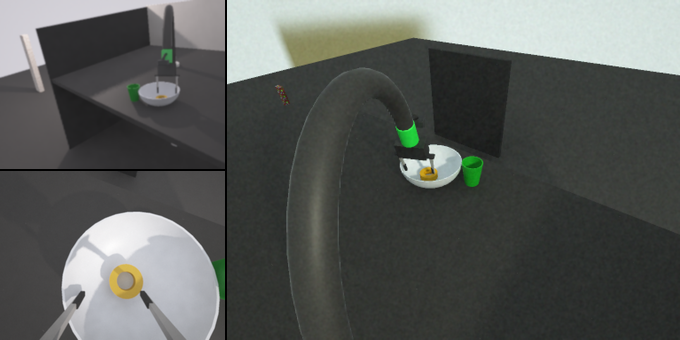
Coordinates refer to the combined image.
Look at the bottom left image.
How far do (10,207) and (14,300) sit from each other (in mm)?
212

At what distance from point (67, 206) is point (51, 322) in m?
0.242

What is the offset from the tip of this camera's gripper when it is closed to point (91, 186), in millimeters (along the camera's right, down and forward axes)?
(-52, -229, 92)

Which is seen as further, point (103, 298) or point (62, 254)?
point (62, 254)

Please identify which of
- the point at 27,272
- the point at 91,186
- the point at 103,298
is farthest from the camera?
the point at 91,186

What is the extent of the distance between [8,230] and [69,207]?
14.3 centimetres

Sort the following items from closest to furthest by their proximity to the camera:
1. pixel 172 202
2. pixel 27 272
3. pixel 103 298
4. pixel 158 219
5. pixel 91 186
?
pixel 158 219, pixel 103 298, pixel 27 272, pixel 91 186, pixel 172 202

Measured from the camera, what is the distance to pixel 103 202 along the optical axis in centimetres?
22.5

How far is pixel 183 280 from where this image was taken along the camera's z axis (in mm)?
154

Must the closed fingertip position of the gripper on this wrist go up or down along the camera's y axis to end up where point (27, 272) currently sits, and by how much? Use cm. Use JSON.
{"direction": "up", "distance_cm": 2.3}

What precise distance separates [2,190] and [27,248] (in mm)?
178

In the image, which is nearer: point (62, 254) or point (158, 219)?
point (158, 219)

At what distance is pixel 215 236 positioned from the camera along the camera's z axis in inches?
7.94

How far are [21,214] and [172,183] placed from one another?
144.9 centimetres

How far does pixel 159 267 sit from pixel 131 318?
102 mm

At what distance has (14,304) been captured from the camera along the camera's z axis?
0.585ft

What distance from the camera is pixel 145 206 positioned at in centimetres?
22.1

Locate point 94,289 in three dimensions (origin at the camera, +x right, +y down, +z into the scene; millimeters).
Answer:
(-31, 60, 167)

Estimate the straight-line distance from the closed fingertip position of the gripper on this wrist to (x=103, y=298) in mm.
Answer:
34

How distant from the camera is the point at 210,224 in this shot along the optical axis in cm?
20.8

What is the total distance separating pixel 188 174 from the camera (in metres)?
1.110

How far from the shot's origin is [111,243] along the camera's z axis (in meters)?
0.180

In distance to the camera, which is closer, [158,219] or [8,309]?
[158,219]

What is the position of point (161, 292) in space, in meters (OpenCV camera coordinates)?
(0.088, 0.066, 0.170)

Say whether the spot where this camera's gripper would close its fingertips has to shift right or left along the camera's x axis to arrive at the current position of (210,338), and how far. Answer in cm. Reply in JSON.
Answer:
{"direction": "right", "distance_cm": 16.6}

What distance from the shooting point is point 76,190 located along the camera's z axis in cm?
23.4

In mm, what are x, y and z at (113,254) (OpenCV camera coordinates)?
(1, -1, 188)
